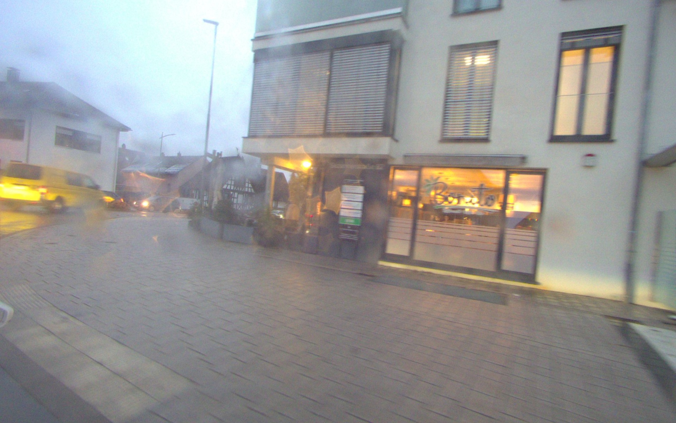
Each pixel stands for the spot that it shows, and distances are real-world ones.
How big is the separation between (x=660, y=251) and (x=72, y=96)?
144 ft

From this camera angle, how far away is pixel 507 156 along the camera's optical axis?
27.2 feet

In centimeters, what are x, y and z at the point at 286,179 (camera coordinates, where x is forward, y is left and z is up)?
(1186, 180, 135)

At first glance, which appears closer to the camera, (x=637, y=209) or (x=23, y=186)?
(x=637, y=209)

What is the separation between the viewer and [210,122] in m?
14.5

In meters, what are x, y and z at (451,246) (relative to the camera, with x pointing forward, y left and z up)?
(9.21, -2.96, -0.66)

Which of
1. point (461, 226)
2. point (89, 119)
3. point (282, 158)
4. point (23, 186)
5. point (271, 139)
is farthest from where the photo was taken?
point (89, 119)

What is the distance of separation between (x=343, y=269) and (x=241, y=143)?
541 cm

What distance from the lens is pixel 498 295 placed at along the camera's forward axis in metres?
7.04

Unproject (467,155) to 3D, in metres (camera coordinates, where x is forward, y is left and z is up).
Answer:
(8.69, -3.19, 1.56)

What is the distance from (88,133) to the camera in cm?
3319

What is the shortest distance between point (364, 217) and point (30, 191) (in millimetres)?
13800

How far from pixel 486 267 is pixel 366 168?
4.11m

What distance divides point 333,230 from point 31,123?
108ft

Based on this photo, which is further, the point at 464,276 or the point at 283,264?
the point at 464,276

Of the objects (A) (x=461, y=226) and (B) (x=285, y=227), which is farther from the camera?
(B) (x=285, y=227)

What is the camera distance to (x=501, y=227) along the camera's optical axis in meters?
8.68

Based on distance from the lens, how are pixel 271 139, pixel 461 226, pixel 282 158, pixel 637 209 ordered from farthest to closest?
1. pixel 282 158
2. pixel 271 139
3. pixel 461 226
4. pixel 637 209

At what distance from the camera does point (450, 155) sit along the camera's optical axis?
8849 mm

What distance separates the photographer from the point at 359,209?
10.1 m

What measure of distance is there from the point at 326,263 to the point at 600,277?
642 centimetres

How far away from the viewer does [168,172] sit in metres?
58.6

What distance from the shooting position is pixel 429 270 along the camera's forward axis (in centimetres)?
924
